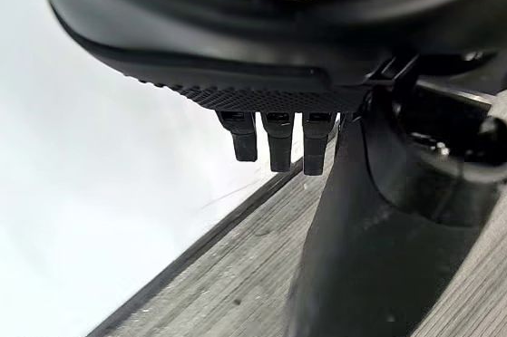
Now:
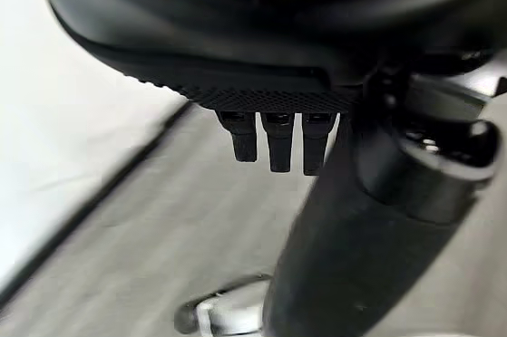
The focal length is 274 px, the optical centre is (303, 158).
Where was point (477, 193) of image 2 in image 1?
on the gripper
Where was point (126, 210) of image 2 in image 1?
[272, 239]
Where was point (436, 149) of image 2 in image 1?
on the gripper
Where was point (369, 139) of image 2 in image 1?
on the gripper
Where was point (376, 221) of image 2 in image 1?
on the gripper
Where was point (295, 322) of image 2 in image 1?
on the gripper
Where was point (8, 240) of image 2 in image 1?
[173, 251]
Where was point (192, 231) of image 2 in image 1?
hidden
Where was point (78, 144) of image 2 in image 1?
[261, 173]
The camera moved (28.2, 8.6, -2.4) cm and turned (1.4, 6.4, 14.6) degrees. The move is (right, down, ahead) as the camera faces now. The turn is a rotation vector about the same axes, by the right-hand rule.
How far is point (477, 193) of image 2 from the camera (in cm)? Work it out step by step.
Same point in image 1: it moves with the camera, so can't triangulate
Estimated depth ≈ 6.0 cm
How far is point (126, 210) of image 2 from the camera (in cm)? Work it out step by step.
Same point in image 1: (272, 239)
Lens distortion: small
With the camera's turn undone = (272, 239) rotated by (-1.4, -6.4, -14.6) degrees = (263, 257)
Disparity in x = 263 - 126 = 137 px
Pixels from centre = 263 - 303 = -40 px
Depth = (focal length × move right - pixels from centre × move ahead) / disparity = (274 × 28.2 - (-40) × (-2.4)) / 137 = (7726.8 - 96) / 137 = 7630.8 / 137 = 55.7 cm
